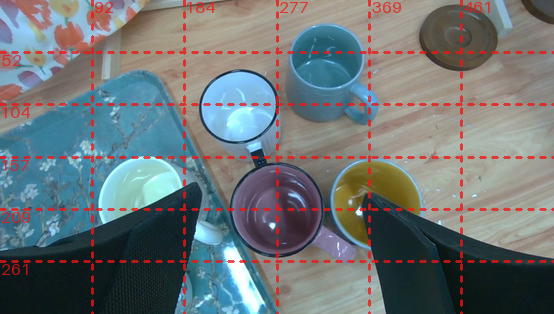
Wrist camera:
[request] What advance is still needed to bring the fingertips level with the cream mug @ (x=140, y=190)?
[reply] 11.7 centimetres
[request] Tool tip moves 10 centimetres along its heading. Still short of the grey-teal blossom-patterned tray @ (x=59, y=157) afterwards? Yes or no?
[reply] yes
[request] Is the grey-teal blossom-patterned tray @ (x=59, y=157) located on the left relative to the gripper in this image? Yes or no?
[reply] yes
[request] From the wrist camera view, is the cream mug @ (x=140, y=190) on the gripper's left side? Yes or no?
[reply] yes
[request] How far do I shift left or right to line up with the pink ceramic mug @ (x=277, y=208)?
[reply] left by 0.7 centimetres
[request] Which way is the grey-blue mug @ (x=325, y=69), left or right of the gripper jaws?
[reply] right
